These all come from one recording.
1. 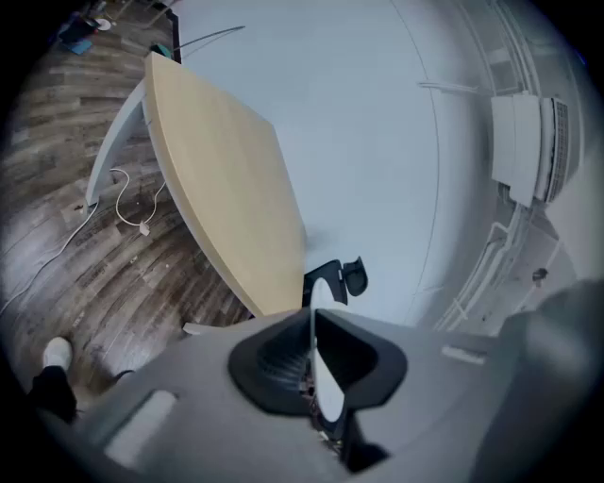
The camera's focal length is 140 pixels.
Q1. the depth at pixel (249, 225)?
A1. 439 mm.

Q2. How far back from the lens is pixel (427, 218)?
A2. 1205 mm.

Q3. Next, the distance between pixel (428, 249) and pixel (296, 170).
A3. 1729 mm.

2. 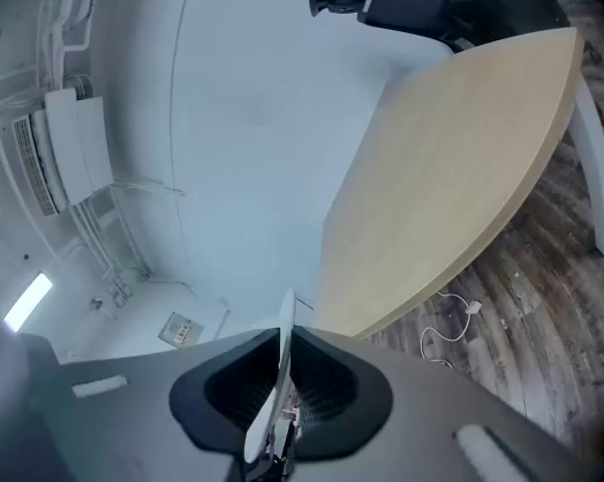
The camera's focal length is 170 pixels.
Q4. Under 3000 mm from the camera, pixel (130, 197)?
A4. Yes.

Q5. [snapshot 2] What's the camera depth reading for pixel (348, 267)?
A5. 624 mm.

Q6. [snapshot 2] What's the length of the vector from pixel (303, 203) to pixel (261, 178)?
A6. 349 mm.

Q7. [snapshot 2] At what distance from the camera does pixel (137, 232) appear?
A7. 1743 mm.

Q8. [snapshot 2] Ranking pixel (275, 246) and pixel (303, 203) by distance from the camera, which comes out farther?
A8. Pixel (275, 246).

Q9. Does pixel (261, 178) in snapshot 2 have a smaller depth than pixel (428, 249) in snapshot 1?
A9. Yes.

